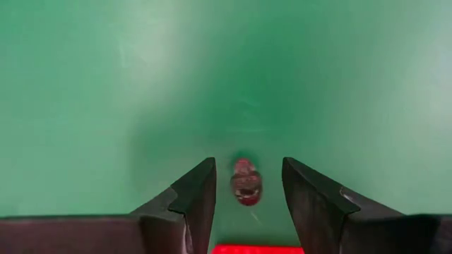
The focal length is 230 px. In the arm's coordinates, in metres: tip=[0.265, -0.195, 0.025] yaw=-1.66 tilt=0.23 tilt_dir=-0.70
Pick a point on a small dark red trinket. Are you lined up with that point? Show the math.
Small dark red trinket: pixel (246, 181)
Spot straight below the gripper: (246, 164)
Gap right in the picture ≈ 0.000 m
Gap up in the picture ≈ -0.008 m
Picture right, in the arm's axes = (cos(yaw), sin(yaw)) = (cos(-1.66), sin(-1.66)) = (-0.089, -0.996)
Picture up, in the arm's axes = (-sin(yaw), cos(yaw)) = (0.996, -0.089)
Move = gap right × picture right + gap up × picture up = 0.000 × (-0.089, -0.996) + (-0.008) × (0.996, -0.089) = (-0.008, 0.001) m
Target = tip + move = (0.265, -0.195) + (-0.008, 0.001) = (0.257, -0.194) m
Length of the move = √((-0.008)² + 0.001²) = 0.008 m
Lined up (within 0.02 m)? 0.008 < 0.02, so yes
